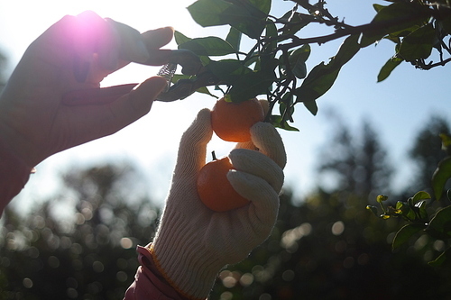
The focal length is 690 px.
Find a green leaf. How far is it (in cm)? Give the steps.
Pixel: (326, 74)
Edge pixels: (302, 101), (358, 37)
Size in pixels = √((358 - 302)² + (101 - 37)²) = 85 px
Real size ≈ 8.4 cm
Depth = focal length × real size / size in pixels = 690 × 8.4 / 85 = 68.2 cm
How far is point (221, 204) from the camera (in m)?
0.730
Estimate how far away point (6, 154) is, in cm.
62.5
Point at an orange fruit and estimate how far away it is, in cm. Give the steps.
Pixel: (218, 186)
Edge pixels: (207, 163), (228, 210)
Size in pixels = √((228 - 207)² + (210 - 163)²) = 51 px
Real size ≈ 5.4 cm
Depth = focal length × real size / size in pixels = 690 × 5.4 / 51 = 73.1 cm
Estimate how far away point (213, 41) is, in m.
0.712
